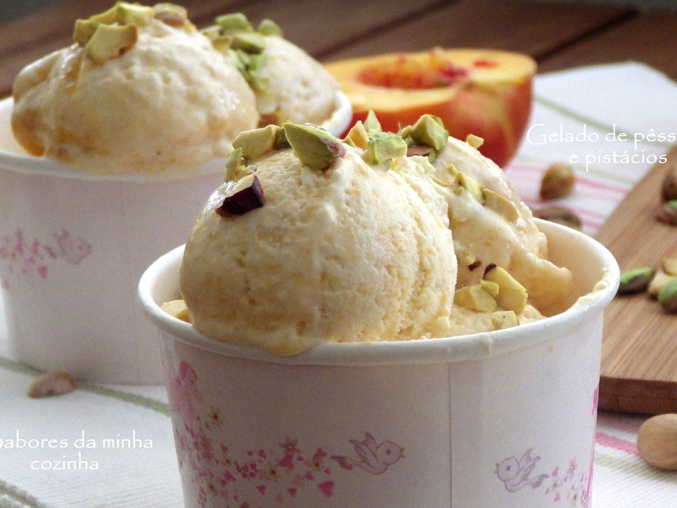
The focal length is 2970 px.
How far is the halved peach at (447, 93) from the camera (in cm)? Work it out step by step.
Endpoints: (324, 64), (527, 127)
True span ≈ 6.1 cm
Span in the image = √((527 − 324)² + (127 − 64)²) = 213 px
Depth = focal length × true span / span in the image = 2970 × 6.1 / 213 = 85.1 cm
